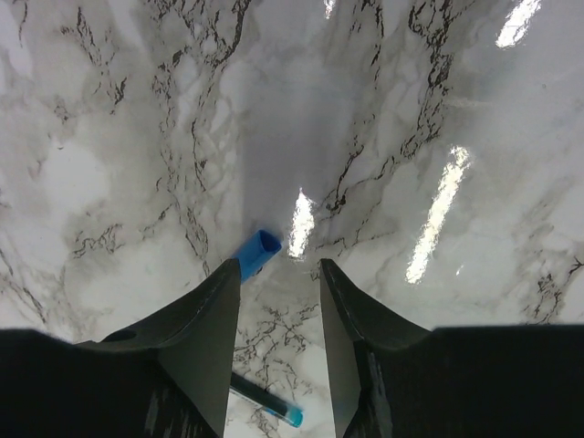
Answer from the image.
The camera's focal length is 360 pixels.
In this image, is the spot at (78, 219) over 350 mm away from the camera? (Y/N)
N

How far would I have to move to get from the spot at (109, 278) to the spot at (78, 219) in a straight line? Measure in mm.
~38 mm

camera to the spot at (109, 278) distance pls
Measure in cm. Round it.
Maybe 19 cm.

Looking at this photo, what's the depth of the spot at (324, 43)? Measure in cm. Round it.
About 11 cm.

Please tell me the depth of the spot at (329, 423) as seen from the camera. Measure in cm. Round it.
Around 24 cm.

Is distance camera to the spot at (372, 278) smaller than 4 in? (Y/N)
N

